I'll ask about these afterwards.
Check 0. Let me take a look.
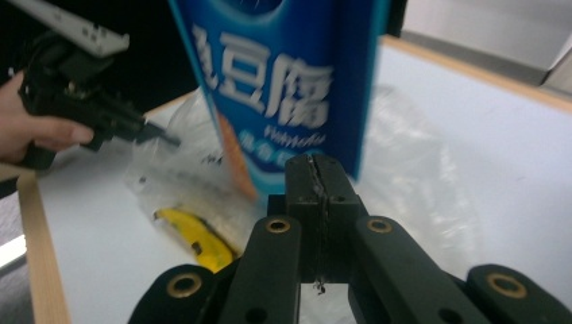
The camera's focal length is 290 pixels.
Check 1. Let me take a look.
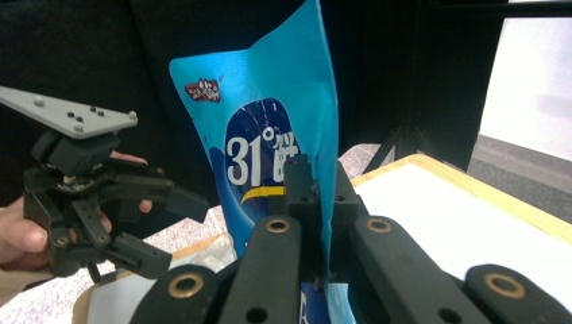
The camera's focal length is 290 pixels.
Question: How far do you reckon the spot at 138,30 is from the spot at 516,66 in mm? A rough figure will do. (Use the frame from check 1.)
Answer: 1627 mm

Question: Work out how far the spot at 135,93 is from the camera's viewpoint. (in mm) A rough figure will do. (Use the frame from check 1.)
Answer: 978 mm

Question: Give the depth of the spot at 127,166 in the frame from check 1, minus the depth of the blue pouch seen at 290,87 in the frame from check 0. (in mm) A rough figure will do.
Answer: 116 mm

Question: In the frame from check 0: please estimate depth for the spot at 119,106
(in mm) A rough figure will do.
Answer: 300 mm

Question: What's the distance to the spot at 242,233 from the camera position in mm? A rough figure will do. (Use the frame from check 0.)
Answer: 257 mm

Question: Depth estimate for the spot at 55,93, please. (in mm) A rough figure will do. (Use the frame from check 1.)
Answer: 886 mm

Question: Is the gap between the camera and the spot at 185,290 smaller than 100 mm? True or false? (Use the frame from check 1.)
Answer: true

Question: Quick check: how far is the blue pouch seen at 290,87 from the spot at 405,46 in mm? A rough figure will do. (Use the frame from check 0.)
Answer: 399 mm

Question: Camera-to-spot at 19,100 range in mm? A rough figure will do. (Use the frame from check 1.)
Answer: 195 mm

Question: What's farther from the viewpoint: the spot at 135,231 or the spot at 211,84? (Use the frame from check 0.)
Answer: the spot at 135,231

